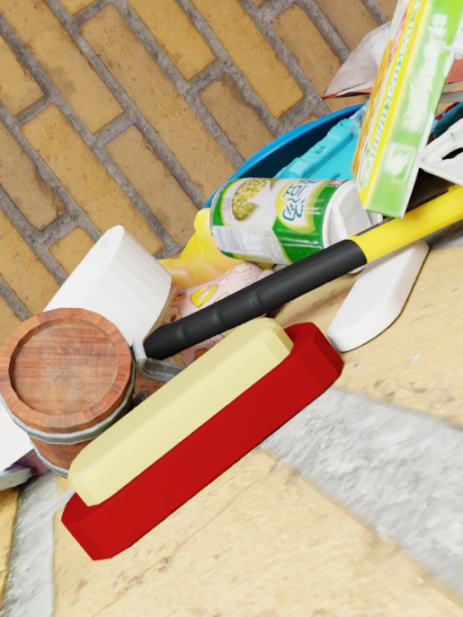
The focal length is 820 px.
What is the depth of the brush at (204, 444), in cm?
44.8
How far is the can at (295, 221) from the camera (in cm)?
62.7
